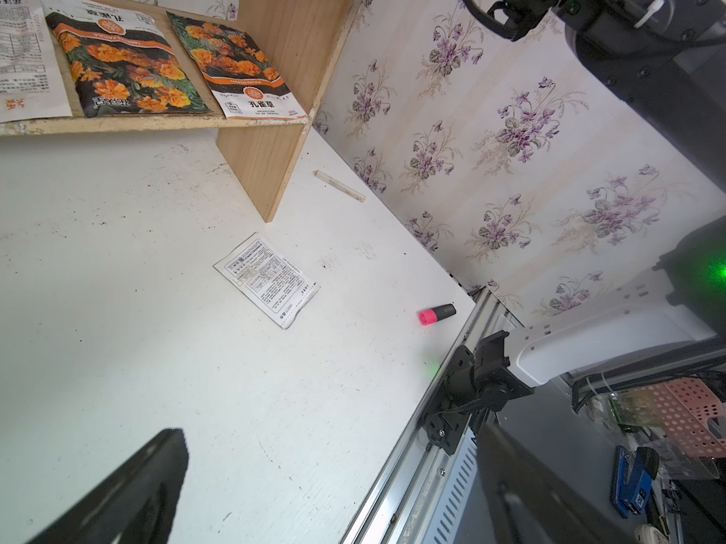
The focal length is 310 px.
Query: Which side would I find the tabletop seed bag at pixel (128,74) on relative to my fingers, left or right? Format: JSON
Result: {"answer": "left"}
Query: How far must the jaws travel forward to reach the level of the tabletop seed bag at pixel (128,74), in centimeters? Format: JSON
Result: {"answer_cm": 27.7}
